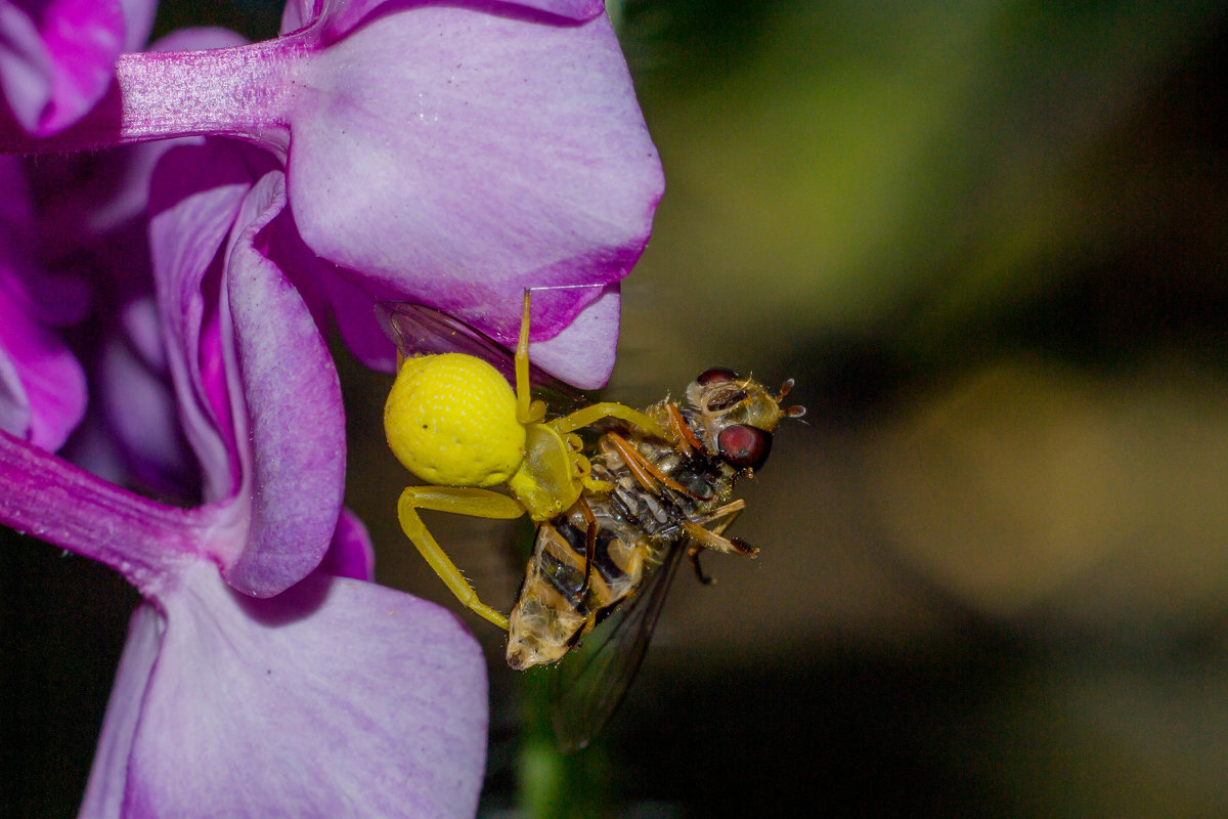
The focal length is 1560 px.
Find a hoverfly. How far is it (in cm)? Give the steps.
Location: (571, 493)
Opposite edges: (380, 317), (707, 578)
Span in pixels = sqrt((707 - 380)^2 + (578 - 317)^2) = 418 px
True span ≈ 1.2 cm
Distance = focal length * true span / span in pixels = 1560 * 1.2 / 418 = 4.5 cm
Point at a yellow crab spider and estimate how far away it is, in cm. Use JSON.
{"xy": [485, 449], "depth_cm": 3.9}
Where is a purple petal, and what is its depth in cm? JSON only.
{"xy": [283, 412], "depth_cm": 3.6}
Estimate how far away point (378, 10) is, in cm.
3.7
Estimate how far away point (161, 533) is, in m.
0.04
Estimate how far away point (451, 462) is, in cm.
3.9
